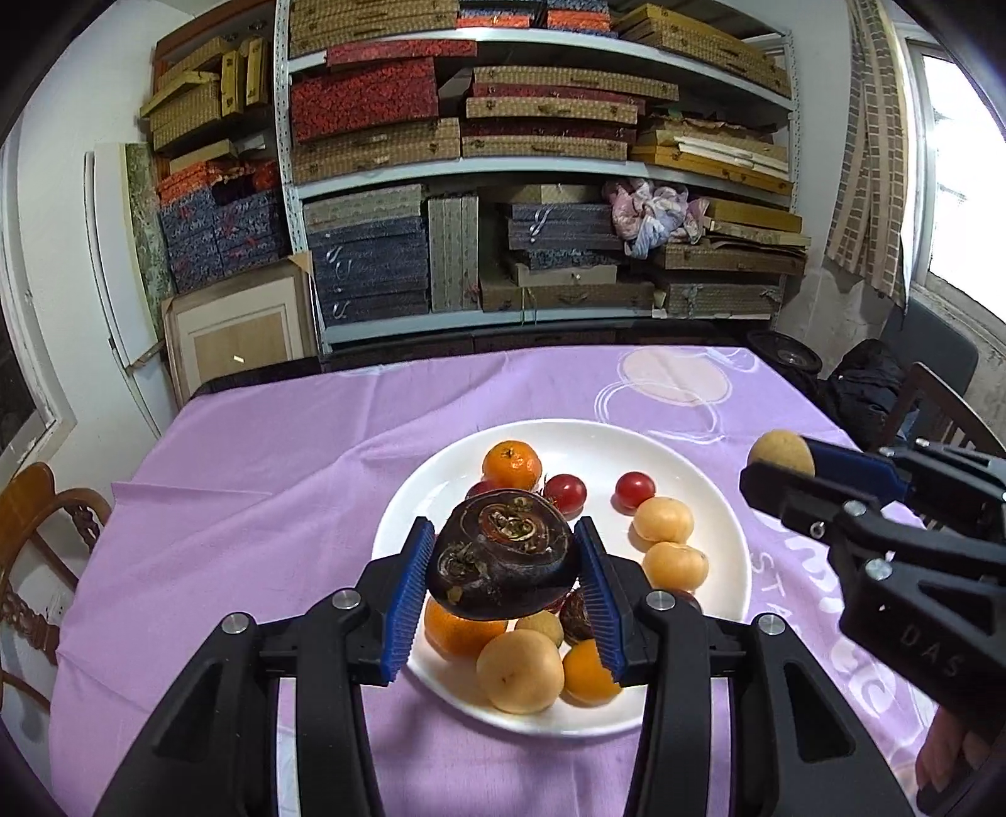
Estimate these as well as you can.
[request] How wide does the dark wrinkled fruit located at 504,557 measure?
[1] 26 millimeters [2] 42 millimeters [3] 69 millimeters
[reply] [2] 42 millimeters
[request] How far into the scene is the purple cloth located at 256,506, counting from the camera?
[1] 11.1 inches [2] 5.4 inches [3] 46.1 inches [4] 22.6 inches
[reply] [1] 11.1 inches
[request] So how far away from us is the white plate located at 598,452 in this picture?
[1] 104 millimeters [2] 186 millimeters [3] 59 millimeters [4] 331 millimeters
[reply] [4] 331 millimeters
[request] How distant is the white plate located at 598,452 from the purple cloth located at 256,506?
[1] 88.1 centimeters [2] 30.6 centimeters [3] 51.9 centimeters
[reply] [2] 30.6 centimeters
